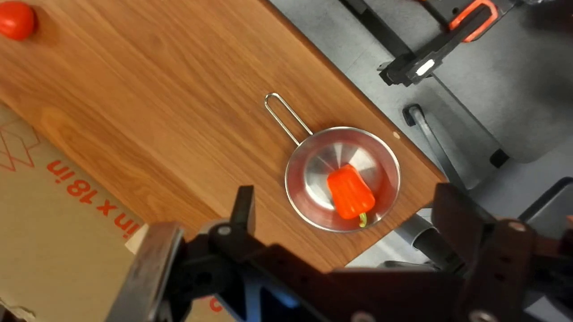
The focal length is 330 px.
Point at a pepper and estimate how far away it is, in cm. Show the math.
Position in the image: (350, 191)
Opposite edges: (334, 170), (367, 222)
Size in pixels = √((367 - 334)² + (222 - 170)²) = 62 px
Physical size ≈ 7.4 cm
Distance = focal length · physical size / size in pixels = 330 · 7.4 / 62 = 39.4 cm
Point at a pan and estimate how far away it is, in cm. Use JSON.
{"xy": [319, 176], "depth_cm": 42.3}
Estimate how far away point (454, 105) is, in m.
1.106
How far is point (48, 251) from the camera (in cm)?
40.7
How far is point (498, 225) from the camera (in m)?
0.119
